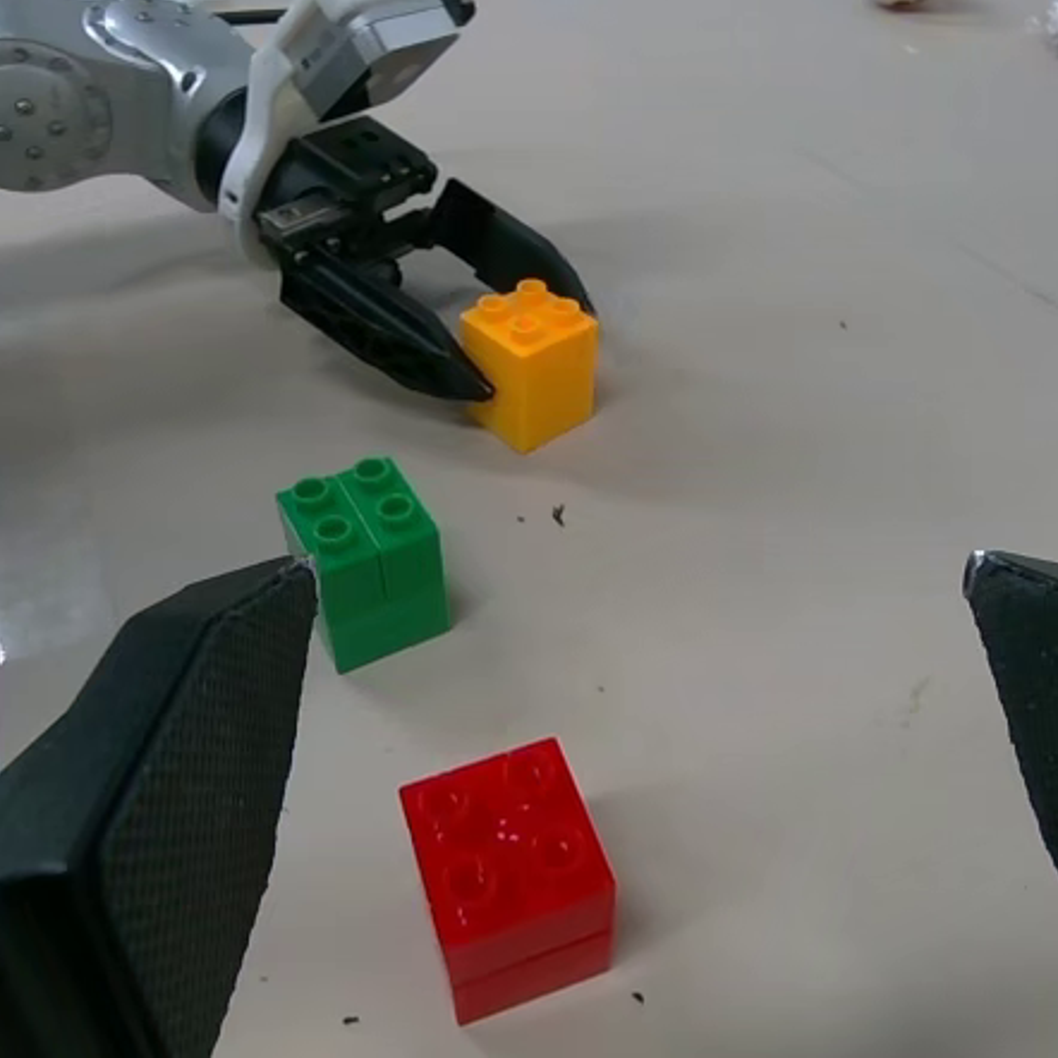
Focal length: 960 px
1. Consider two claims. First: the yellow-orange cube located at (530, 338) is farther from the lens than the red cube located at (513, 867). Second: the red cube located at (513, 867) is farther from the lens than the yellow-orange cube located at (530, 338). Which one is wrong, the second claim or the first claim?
The second claim.
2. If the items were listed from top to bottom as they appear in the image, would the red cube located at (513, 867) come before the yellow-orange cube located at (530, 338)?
No.
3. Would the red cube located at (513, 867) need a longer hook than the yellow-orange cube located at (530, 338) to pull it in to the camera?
No.
